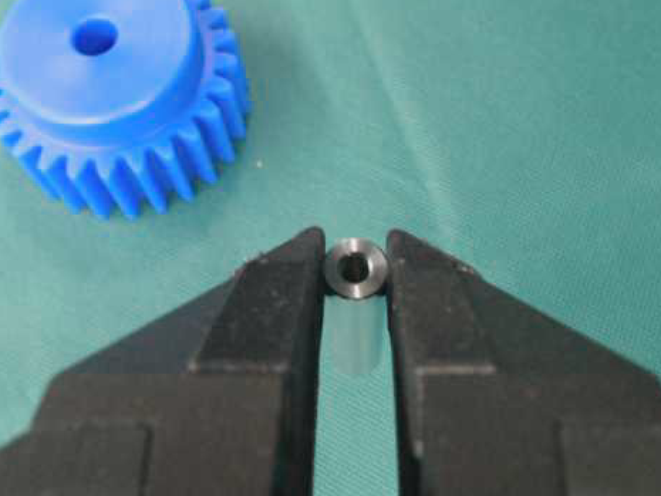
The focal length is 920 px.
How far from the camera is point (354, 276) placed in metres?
0.146

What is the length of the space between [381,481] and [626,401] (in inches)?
7.06

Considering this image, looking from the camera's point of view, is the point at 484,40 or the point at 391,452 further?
the point at 484,40

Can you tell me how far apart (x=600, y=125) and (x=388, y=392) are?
113mm

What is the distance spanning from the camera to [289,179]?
30.0cm

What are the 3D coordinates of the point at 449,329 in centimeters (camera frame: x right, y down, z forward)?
(1.4, 1.0, 10.9)

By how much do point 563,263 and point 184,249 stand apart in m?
0.118

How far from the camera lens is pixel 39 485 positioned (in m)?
0.080

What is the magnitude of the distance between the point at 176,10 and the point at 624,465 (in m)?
0.226

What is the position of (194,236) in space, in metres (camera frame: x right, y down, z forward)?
(-0.043, -0.004, 0.294)

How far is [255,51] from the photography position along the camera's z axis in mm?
320

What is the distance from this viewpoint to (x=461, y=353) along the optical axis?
0.333ft

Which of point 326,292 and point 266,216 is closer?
point 326,292

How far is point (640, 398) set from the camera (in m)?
0.090

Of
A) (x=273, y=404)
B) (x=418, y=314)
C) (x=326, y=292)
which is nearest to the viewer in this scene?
(x=273, y=404)

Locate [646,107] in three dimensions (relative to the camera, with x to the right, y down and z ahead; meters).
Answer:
(0.104, -0.047, 0.302)

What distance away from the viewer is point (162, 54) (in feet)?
0.882

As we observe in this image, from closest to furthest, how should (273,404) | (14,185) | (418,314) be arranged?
(273,404), (418,314), (14,185)

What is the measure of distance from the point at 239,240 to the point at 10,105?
0.262ft

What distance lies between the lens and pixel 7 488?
8.0 cm

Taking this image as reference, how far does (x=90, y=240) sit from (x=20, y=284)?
2.5cm

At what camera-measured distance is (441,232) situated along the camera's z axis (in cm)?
28.9
